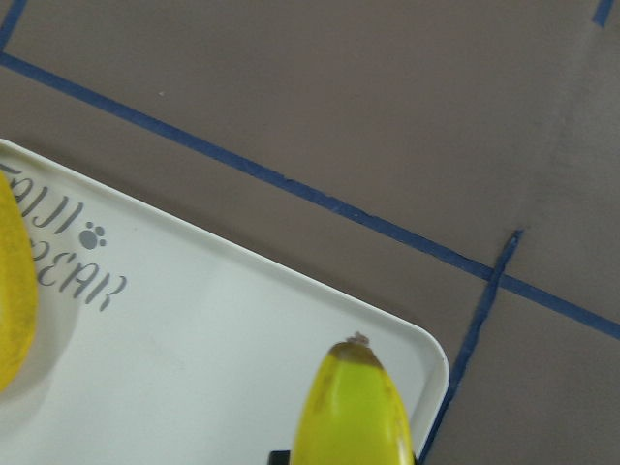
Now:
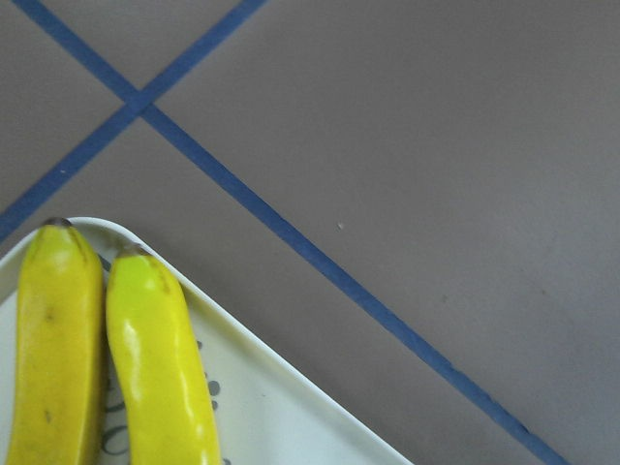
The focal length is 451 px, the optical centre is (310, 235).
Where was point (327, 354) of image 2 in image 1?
[176, 190]
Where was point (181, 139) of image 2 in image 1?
[34, 71]
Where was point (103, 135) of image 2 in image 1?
out of view
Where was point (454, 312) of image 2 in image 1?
[274, 133]
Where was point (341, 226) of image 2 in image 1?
[164, 94]
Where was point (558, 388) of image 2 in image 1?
[385, 170]
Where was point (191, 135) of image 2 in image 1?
[39, 66]
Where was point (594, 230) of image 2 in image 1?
[398, 24]
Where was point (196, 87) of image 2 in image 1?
[33, 31]
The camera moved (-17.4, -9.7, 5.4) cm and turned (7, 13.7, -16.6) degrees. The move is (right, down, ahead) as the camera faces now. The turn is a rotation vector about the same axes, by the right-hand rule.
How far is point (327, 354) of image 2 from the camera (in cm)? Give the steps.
Same point in image 1: (176, 190)
Lens distortion: small
With the camera's turn undone = (176, 190) rotated by (-7, -13.7, 16.6) degrees = (64, 187)
Disparity in x = 64 − 327 = -263 px
Pixels from centre = 64 − 310 = -246 px
Depth = (focal length × move right − pixels from centre × move ahead) / disparity = (451 × (-17.4) − (-246) × 5.4) / (-263) = (-7847.4 − (-1328.4)) / (-263) = -6519 / (-263) = 24.8 cm
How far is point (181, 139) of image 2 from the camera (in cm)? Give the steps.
Same point in image 1: (34, 71)
Lens distortion: small
With the camera's turn undone = (34, 71) rotated by (-7, -13.7, 16.6) degrees = (-57, 10)
Disparity in x = -57 − 181 = -238 px
Pixels from centre = -57 − 310 = -367 px
Depth = (focal length × move right − pixels from centre × move ahead) / disparity = (451 × (-17.4) − (-367) × 5.4) / (-238) = (-7847.4 − (-1981.8)) / (-238) = -5865.6 / (-238) = 24.6 cm
